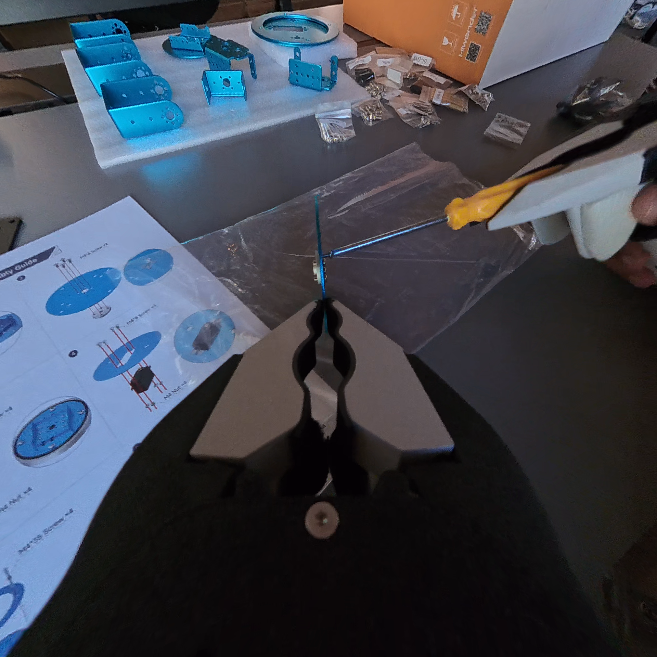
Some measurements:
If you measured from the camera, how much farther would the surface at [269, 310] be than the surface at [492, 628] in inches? 6.3
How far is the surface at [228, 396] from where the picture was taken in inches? 3.1
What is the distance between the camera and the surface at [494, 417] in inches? 6.6
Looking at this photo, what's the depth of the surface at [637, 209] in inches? 5.8
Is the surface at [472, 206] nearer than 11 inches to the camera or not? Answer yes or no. yes
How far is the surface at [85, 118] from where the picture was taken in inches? 11.7
